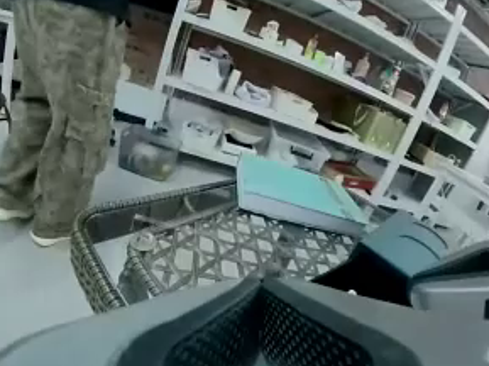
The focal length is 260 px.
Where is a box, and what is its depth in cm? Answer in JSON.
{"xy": [290, 148], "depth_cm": 176.0}
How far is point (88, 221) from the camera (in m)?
0.272
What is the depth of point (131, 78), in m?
2.125
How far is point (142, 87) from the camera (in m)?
2.162
